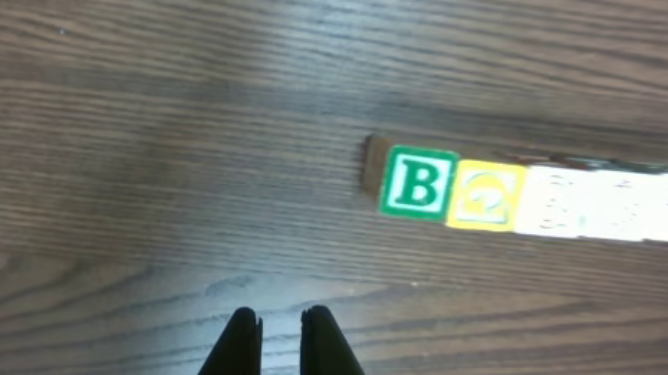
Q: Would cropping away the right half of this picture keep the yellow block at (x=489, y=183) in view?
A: no
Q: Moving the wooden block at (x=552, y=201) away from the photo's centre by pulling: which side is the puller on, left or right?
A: right
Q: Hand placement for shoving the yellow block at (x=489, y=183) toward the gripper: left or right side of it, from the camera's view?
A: right
